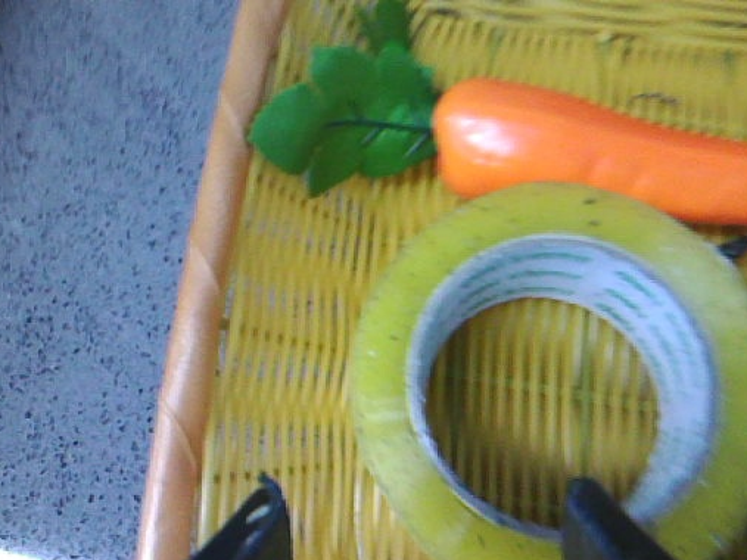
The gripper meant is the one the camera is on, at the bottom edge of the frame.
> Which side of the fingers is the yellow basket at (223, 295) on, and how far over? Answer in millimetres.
left 54 mm
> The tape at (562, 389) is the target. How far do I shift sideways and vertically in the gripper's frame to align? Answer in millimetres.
right 49 mm, down 30 mm
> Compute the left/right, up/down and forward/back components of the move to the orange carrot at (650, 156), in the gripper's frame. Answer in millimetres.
right 75 mm, up 44 mm, forward 136 mm
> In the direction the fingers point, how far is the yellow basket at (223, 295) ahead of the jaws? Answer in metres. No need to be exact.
0.09 m
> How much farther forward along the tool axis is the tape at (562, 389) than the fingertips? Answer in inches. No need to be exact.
5 in
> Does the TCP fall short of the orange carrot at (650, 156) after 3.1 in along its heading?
yes
